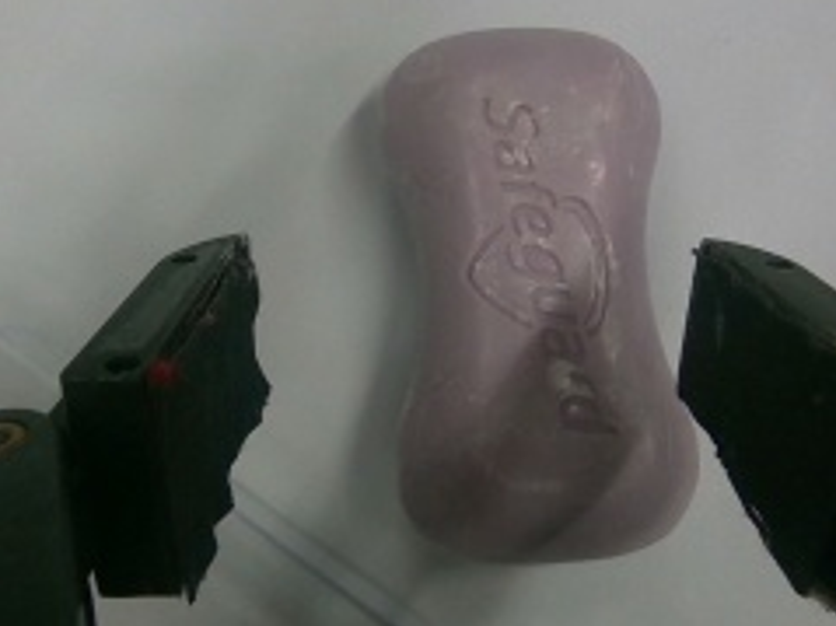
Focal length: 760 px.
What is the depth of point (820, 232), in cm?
15.6
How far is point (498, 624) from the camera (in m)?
0.143
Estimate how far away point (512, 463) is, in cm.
11.9
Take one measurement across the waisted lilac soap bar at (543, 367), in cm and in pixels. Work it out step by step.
True size ≈ 9.2 cm
Endpoints: (528, 34), (552, 558)
Size in pixels = √((552 - 528)² + (558 - 34)²) = 525 px
